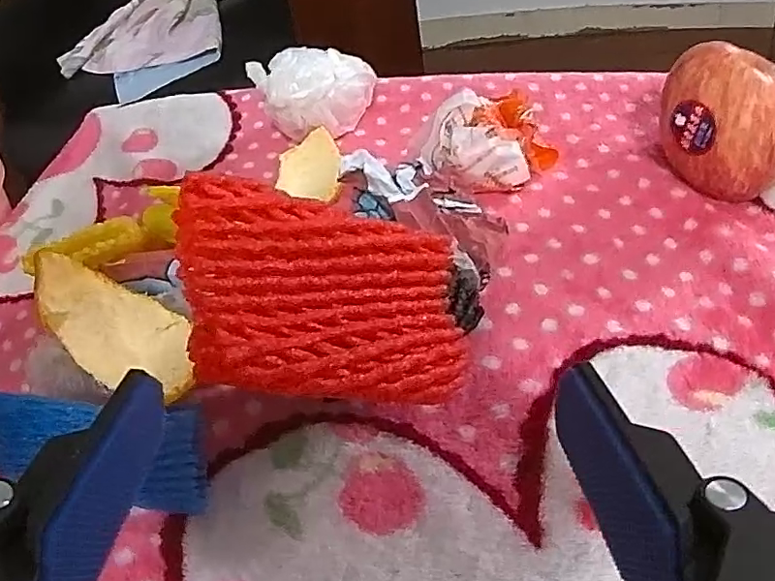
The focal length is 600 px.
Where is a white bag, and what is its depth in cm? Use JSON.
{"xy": [310, 88], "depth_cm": 34.0}
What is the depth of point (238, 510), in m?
0.194
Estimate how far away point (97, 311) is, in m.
0.209
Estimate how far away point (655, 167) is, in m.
0.297
